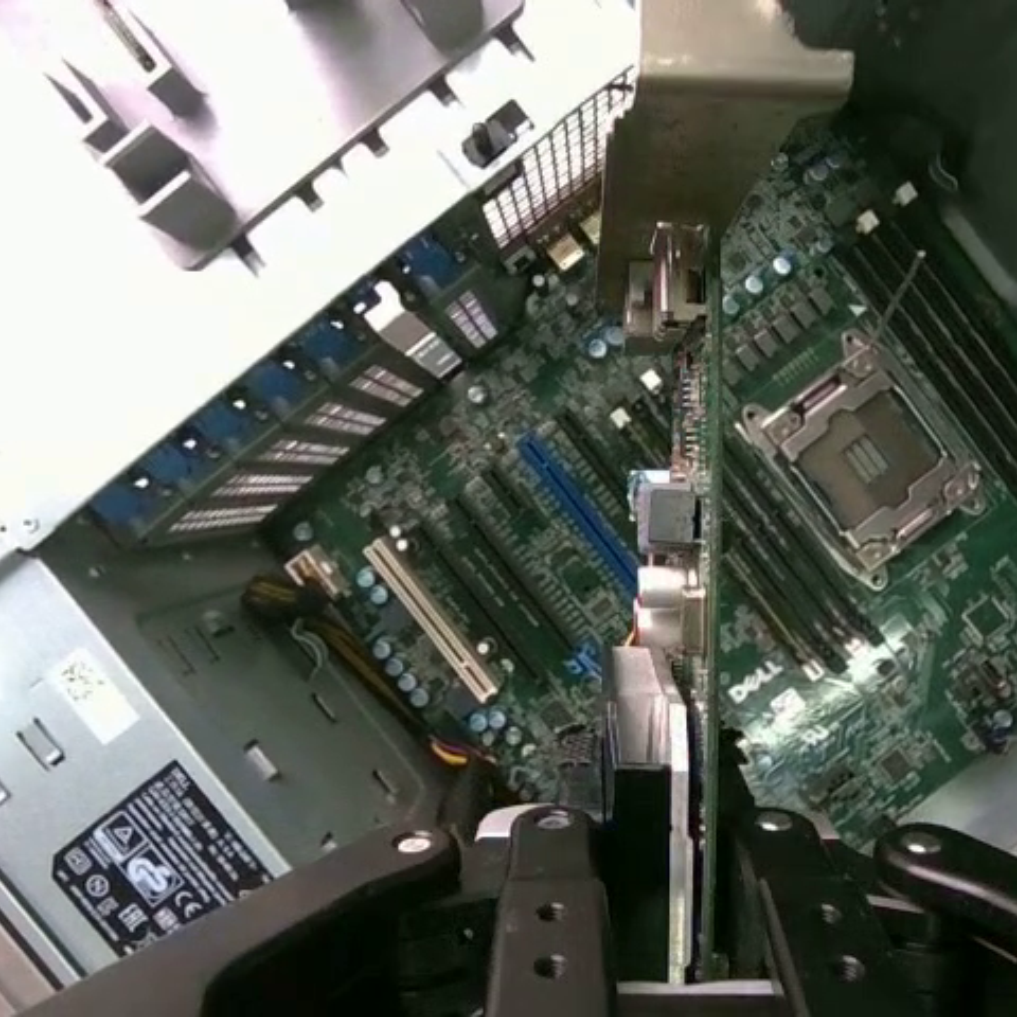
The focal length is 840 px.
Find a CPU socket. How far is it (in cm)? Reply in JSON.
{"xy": [871, 465], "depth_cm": 37.4}
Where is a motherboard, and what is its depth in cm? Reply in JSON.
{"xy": [929, 577], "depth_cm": 37.8}
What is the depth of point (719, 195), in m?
0.117
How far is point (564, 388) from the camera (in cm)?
37.5
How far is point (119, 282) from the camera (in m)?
0.393
